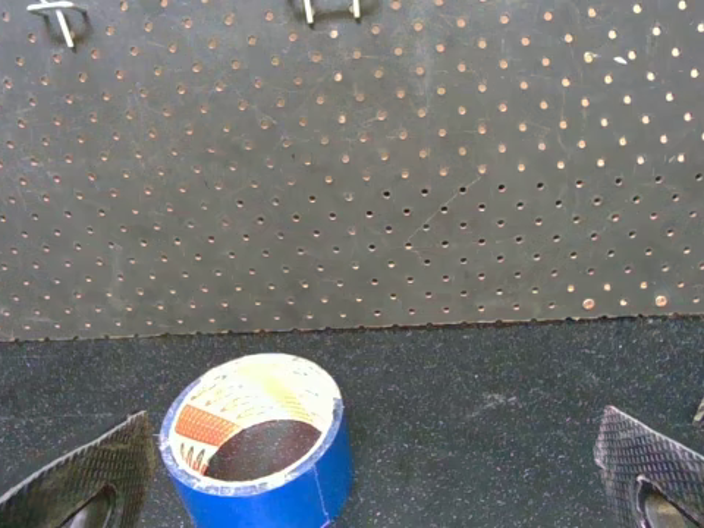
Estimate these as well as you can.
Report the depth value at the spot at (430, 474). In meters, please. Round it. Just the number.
0.26
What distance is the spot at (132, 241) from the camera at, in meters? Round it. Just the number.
0.37
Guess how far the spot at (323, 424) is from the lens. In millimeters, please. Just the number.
296
